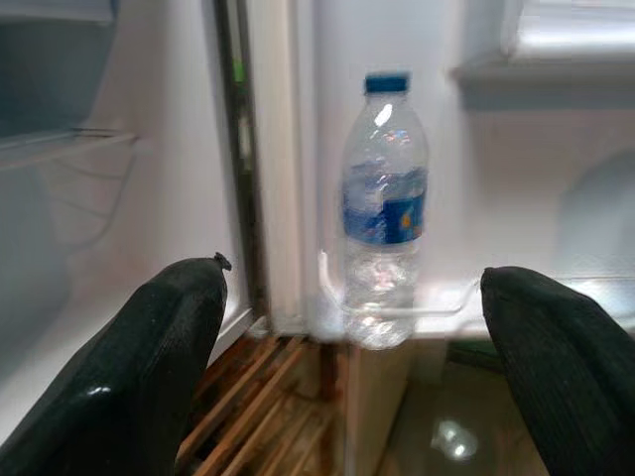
Q1. What's the actual width across the bottle? Use mm.
A1. 58

Q2. The blue cap or the bottle: which one is nearer the camera?
A2. blue cap

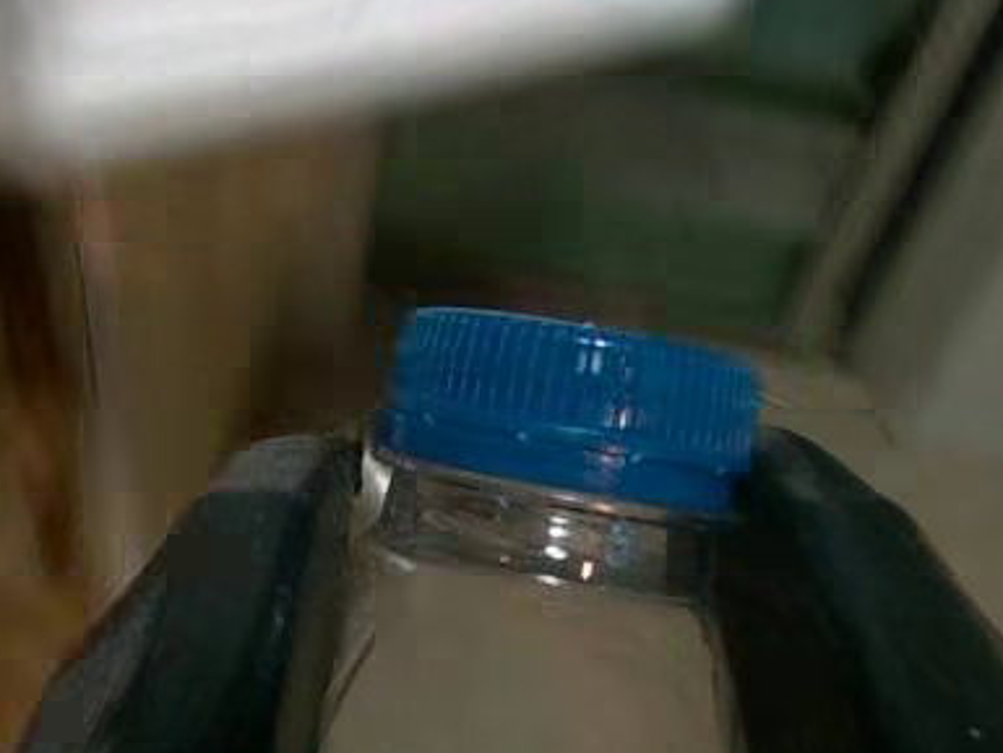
Q3. What's the actual width across the blue cap? Use mm.
A3. 13

